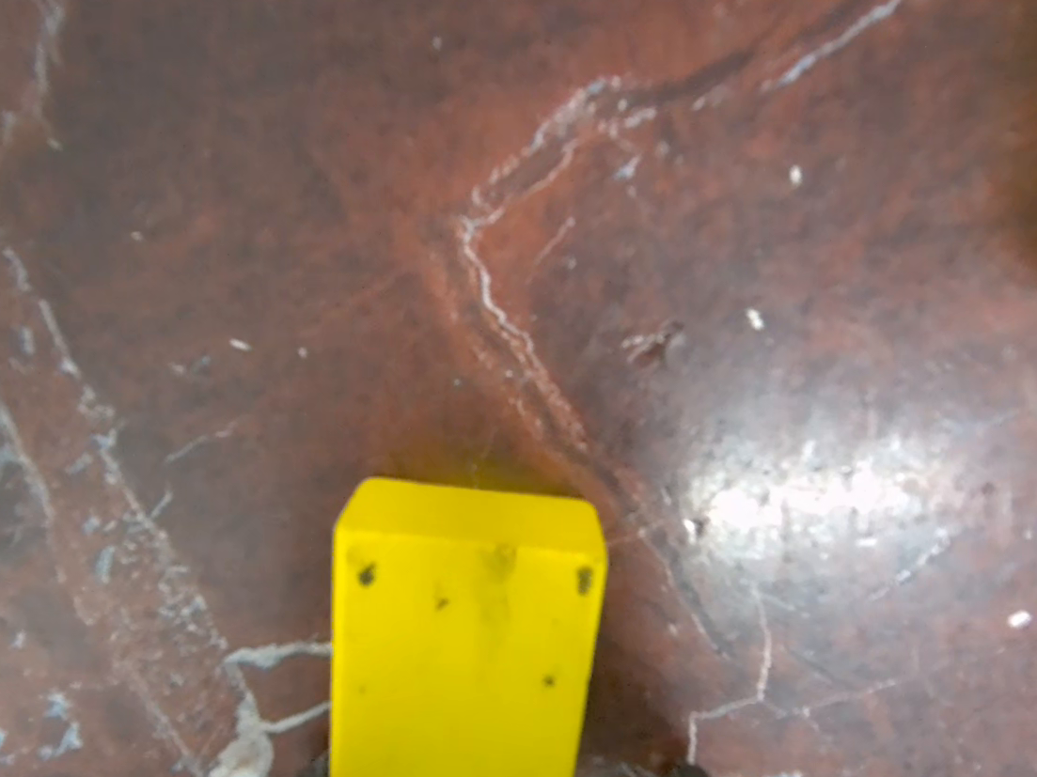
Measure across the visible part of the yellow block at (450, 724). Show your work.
Physical size ≈ 2.9 cm
Edge pixels: (333, 712), (578, 737)
Size in the image = √((578 - 333)² + (737 - 712)²) = 246 px
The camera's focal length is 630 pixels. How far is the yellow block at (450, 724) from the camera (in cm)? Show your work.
Depth = focal length · physical size / size in the image = 630 · 2.9 / 246 = 7.4 cm
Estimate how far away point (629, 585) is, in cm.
8.7
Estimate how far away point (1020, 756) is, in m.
0.094
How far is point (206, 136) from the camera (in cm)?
7.1
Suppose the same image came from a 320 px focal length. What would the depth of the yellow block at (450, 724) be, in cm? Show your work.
Depth = focal length · physical size / size in the image = 320 · 2.9 / 246 = 3.8 cm
